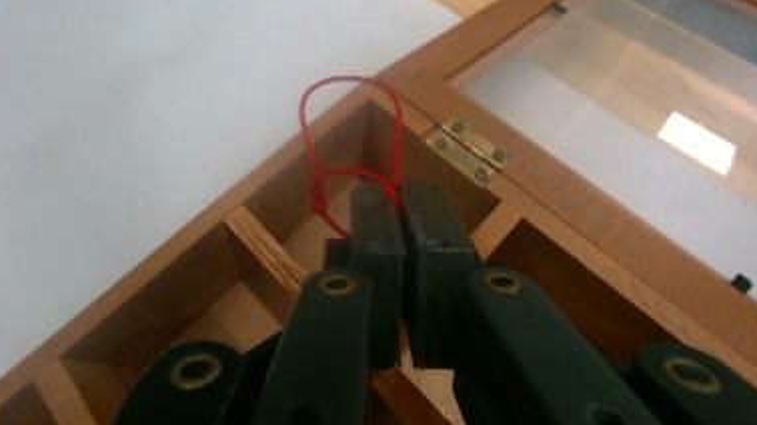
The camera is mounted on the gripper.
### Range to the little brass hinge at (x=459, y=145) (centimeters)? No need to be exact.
14 cm, roughly.

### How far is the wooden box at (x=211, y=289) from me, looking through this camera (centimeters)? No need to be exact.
The camera is 16 cm from the wooden box at (x=211, y=289).

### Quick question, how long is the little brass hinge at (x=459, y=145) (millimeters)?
Approximately 24 mm.

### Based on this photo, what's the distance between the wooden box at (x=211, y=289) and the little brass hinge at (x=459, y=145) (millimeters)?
About 100 mm apart.

